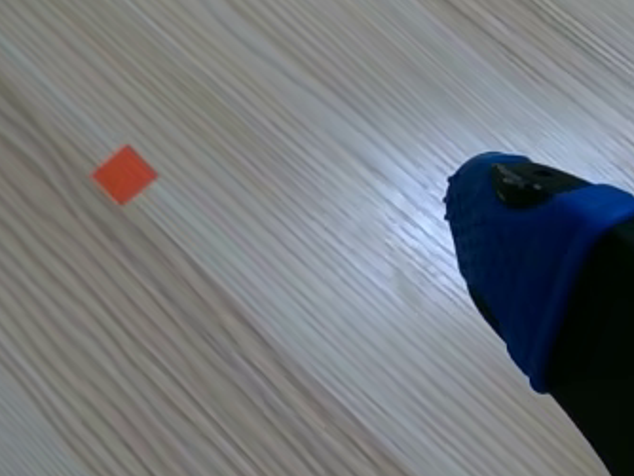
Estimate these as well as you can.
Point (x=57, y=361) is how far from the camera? Roughly 27.9 cm from the viewpoint.
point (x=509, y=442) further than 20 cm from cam Yes.
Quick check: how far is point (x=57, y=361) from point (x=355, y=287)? Approximately 12.0 cm.
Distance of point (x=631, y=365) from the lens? Estimated at 8.8 cm.
